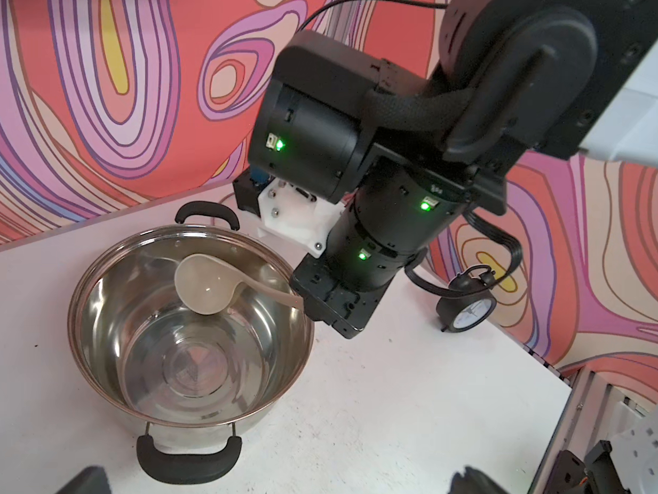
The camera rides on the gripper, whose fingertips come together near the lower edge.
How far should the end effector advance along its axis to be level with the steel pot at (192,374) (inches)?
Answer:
~12.1 in
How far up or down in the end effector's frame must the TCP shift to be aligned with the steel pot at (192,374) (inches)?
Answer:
Down: 8.6 in
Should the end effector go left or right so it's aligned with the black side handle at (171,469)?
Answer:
Left
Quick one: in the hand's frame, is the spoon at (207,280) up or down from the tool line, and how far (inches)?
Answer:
Down: 5.2 in
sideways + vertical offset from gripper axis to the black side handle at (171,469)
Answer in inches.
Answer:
Left: 3.5 in, then down: 6.4 in
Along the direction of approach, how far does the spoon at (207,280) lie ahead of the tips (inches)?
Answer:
~15.4 in
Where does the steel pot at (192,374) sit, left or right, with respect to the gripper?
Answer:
Left
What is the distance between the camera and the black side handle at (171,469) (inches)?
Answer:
~11.2 in
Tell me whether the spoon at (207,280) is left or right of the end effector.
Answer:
Left
